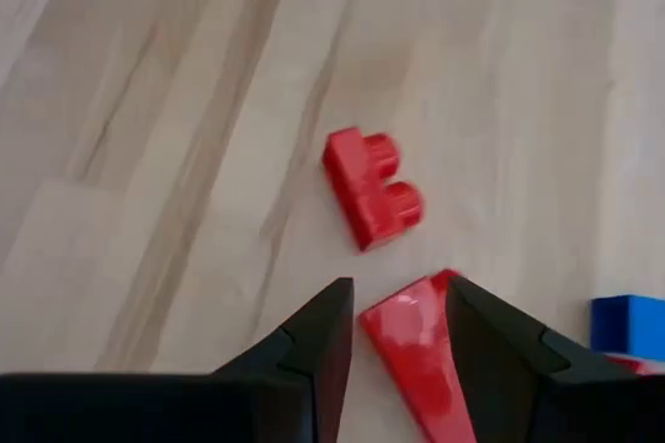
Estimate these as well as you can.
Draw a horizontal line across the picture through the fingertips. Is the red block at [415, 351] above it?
No.
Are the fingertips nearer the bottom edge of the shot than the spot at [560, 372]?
No.
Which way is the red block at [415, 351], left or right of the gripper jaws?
Right.
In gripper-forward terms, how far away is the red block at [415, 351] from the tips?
Roughly 2.4 inches.
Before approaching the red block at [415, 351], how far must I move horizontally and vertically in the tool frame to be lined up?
0.6 inches right; 2.7 inches down.
